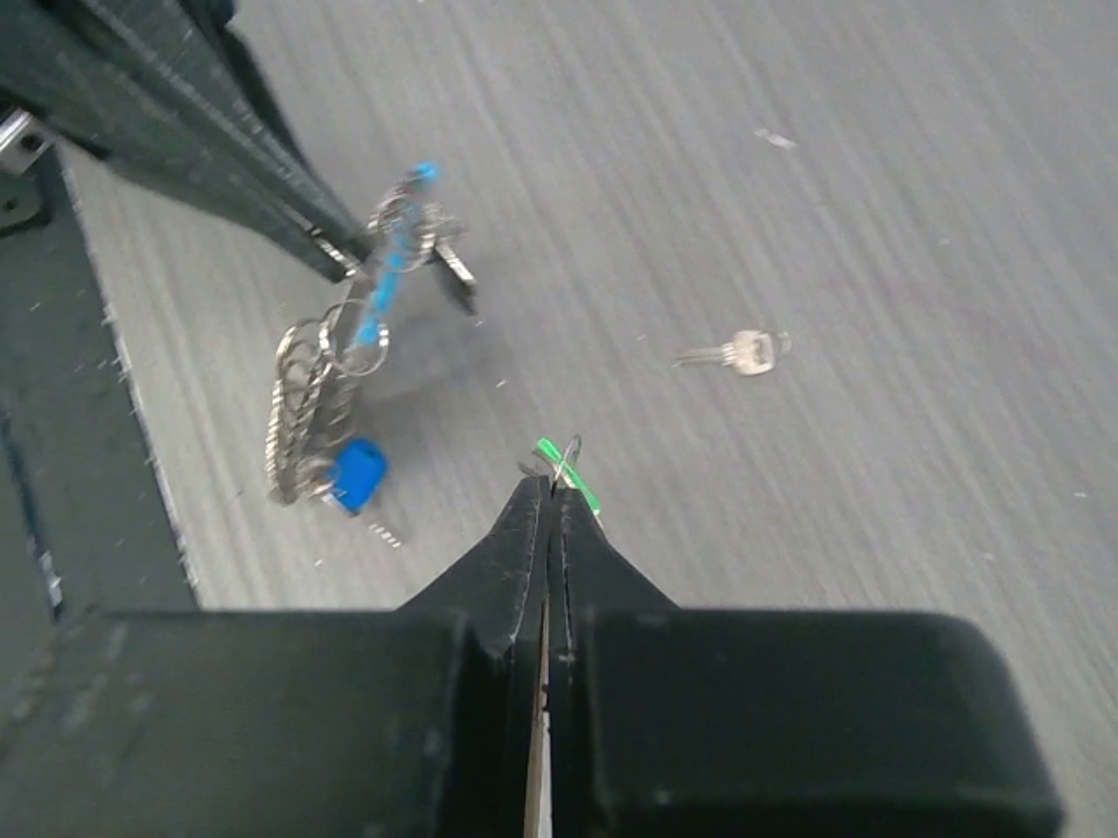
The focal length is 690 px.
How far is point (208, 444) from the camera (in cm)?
33.5
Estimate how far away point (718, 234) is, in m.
0.376
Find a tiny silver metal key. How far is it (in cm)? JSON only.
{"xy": [755, 350], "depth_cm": 36.3}
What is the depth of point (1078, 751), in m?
0.329
